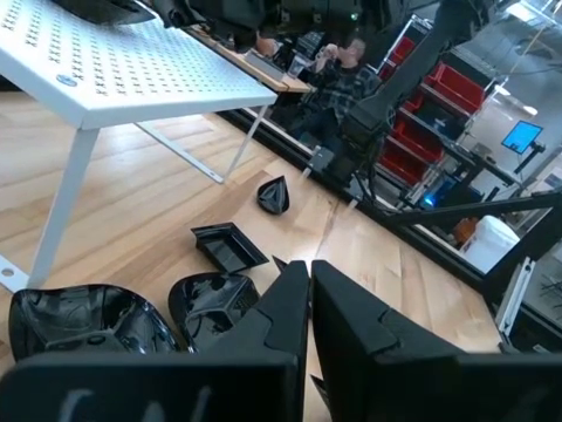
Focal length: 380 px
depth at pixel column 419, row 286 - 23.9 inches
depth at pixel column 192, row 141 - 23.3 inches
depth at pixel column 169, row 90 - 10.6 inches
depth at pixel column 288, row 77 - 86.5 inches
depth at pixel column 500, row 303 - 28.5 inches
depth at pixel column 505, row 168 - 136.6 inches
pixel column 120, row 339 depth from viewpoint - 8.8 inches
